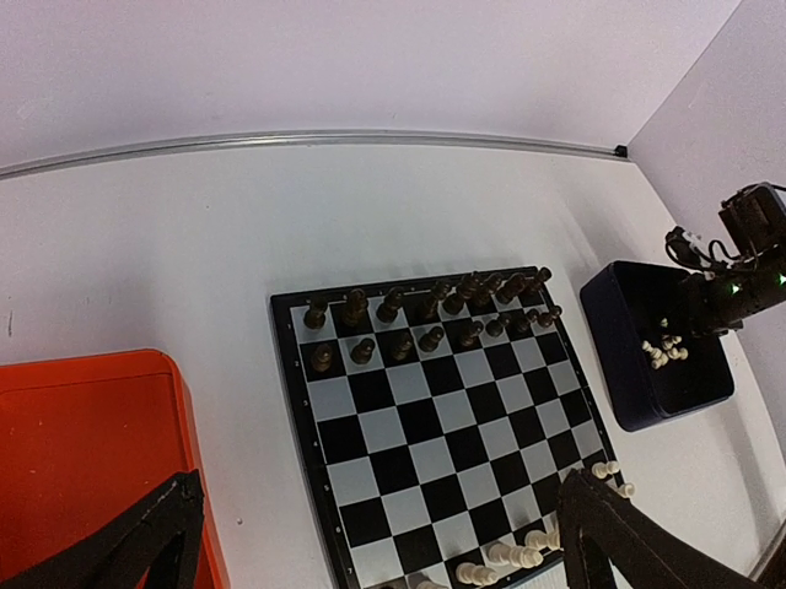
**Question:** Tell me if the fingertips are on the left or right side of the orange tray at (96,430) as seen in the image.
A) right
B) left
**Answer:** A)

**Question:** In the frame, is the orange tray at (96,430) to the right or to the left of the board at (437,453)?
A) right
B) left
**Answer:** B)

